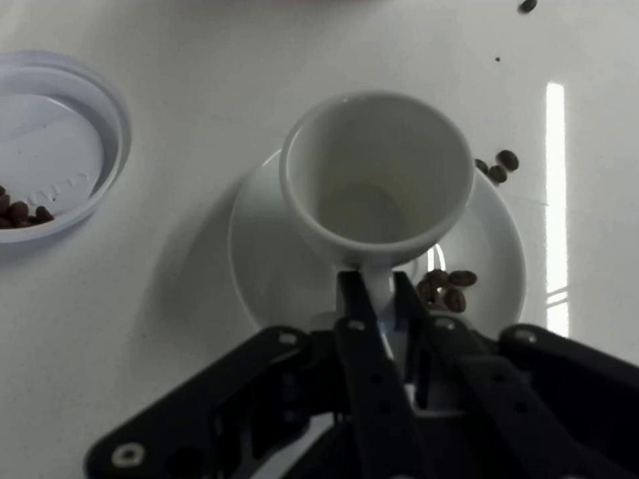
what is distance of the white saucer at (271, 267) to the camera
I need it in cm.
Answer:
19.8
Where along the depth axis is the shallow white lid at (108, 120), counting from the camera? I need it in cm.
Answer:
21.6
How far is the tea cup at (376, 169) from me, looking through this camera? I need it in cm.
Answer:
19.2
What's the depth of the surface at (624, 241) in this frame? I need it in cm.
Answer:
24.0
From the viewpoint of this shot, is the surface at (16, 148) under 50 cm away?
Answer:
yes
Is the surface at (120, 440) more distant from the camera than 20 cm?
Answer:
no
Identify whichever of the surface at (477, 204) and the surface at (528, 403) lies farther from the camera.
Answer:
surface at (477, 204)
